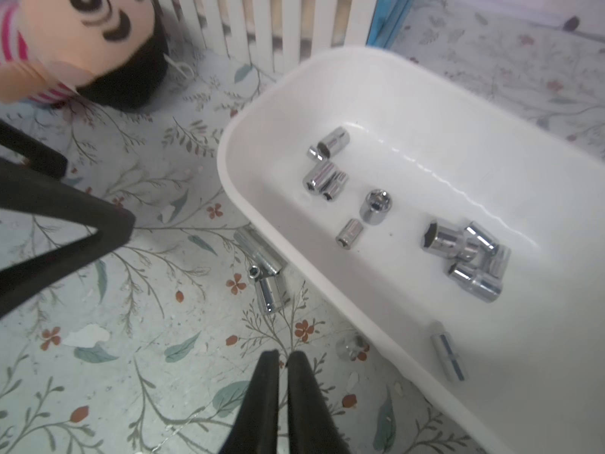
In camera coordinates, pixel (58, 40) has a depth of 0.18 metres.
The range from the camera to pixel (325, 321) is 0.18 metres.
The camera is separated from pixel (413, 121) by 0.21 metres.
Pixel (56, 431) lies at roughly 0.15 metres from the camera.
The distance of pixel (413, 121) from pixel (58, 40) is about 0.28 metres.
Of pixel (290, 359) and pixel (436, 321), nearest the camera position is pixel (290, 359).
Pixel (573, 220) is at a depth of 0.17 metres.
